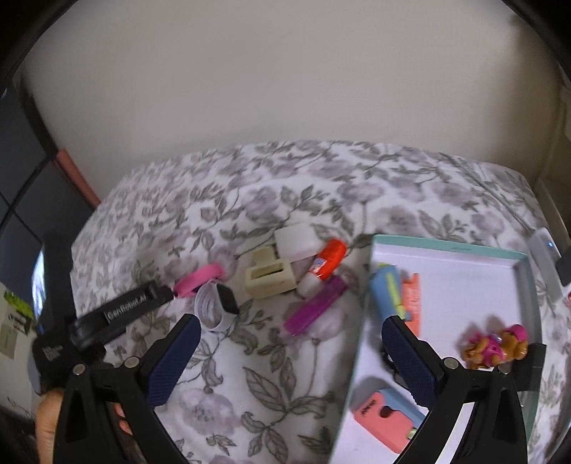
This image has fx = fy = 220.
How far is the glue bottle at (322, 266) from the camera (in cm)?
24.6
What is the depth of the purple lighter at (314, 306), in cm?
22.6
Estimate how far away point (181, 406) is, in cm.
18.5
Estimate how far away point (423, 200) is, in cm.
27.5
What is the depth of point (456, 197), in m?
0.263
